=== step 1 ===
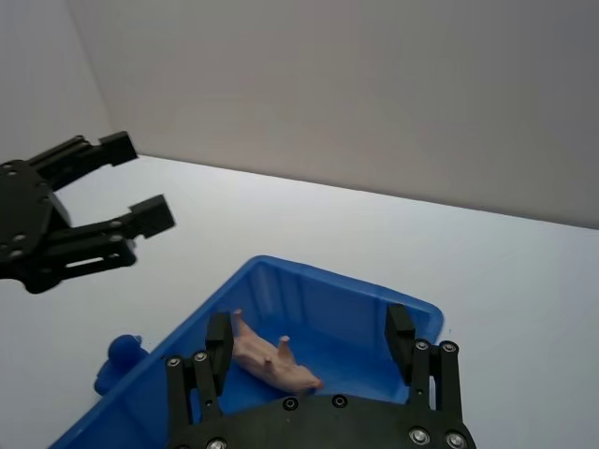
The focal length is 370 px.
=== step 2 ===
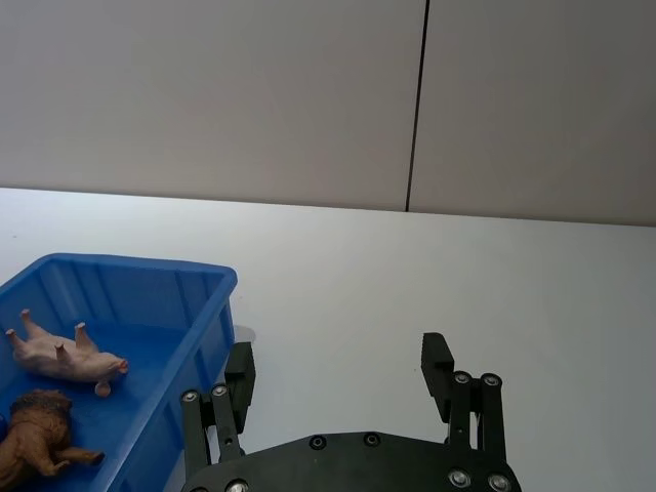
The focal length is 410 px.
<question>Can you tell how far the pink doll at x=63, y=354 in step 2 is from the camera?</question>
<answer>About 29.0 centimeters.</answer>
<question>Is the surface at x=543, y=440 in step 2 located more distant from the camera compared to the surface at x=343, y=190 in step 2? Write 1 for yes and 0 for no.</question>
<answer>0</answer>
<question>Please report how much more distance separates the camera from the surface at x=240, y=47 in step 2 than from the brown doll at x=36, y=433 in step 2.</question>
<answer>About 24.9 centimeters.</answer>
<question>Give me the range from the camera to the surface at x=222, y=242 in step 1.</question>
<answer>About 50.6 centimeters.</answer>
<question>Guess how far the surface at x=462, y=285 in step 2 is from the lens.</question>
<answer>About 42.3 centimeters.</answer>
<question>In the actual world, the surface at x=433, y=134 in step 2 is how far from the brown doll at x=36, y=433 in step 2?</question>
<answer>About 48.3 centimeters.</answer>
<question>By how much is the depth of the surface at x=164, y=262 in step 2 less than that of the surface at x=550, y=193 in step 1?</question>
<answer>9.8 centimeters.</answer>
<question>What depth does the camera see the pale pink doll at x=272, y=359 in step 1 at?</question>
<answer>About 29.2 centimeters.</answer>
